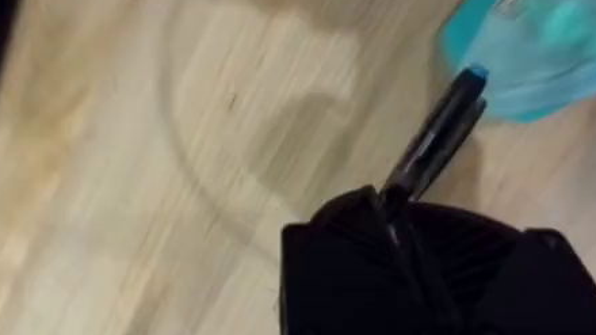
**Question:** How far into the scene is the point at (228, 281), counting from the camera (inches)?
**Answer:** About 13.6 in.

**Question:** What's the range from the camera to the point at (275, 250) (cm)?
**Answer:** The point at (275, 250) sits about 33.5 cm away.

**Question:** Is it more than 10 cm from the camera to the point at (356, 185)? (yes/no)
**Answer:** yes

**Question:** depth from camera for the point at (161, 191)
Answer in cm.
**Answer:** It's about 33.6 cm away.

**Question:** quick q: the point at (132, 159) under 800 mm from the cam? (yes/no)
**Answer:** yes

